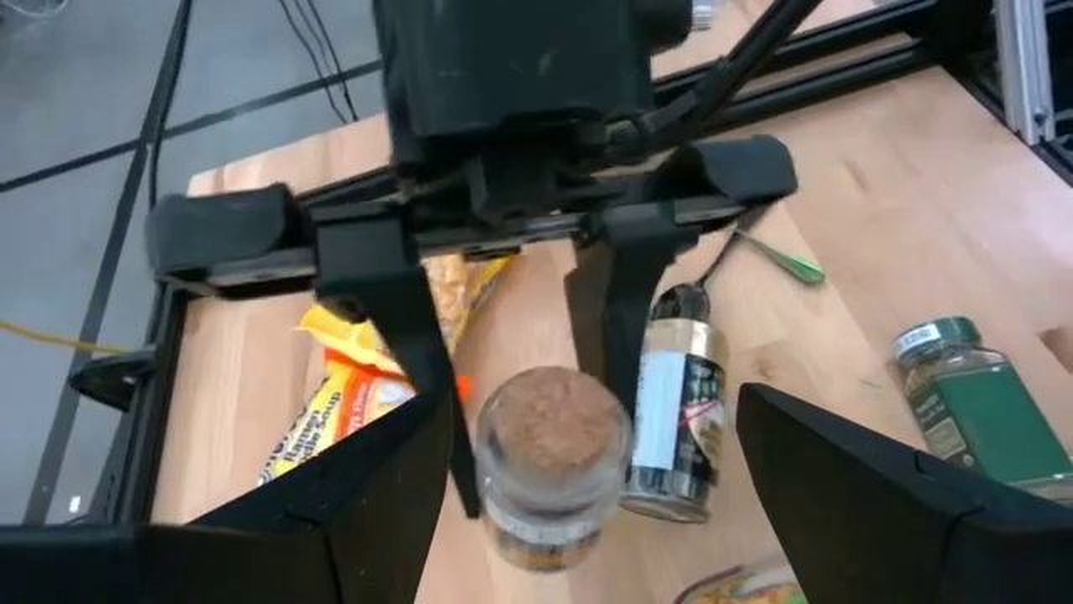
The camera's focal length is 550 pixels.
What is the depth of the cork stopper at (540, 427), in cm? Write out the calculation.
Physical size: about 3.0 cm
Edge pixels: (501, 445), (612, 396)
Apparent size = sqrt((612 - 501)^2 + (445 - 396)^2) = 121 px
Distance = focal length * physical size / apparent size = 550 * 3.0 / 121 = 13.6 cm
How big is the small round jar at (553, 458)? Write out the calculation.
Physical size: about 5.3 cm
Edge pixels: (553, 368), (553, 571)
Apparent size = 571 - 368 = 203 px
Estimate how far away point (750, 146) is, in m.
0.163
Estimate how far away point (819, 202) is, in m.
0.425
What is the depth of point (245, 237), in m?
0.133
